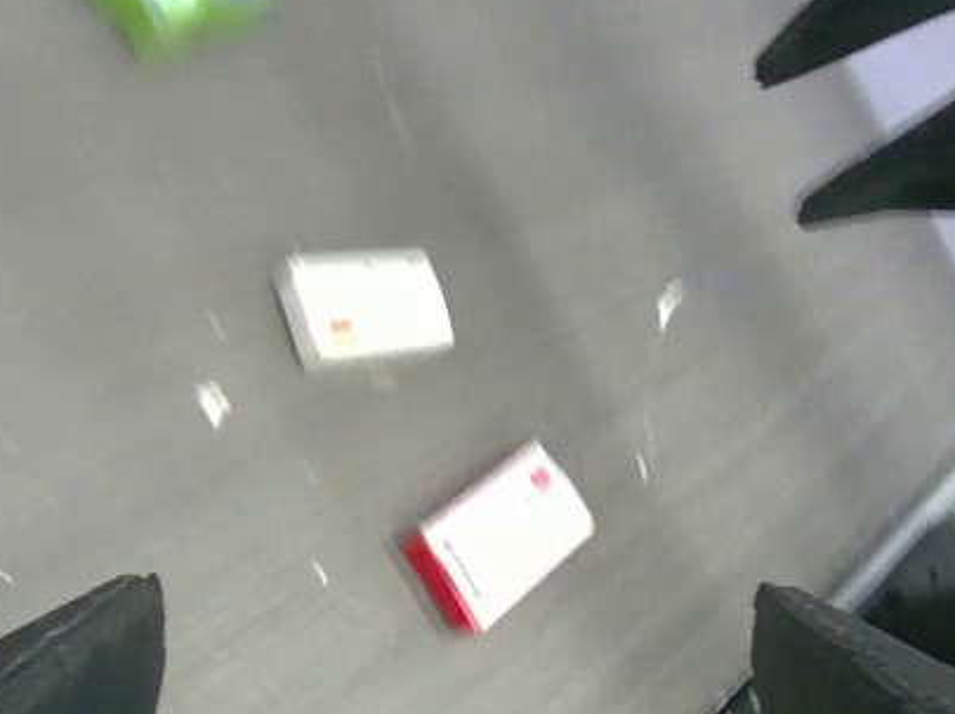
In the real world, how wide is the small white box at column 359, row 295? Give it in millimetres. 38
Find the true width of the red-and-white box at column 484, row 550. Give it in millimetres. 40
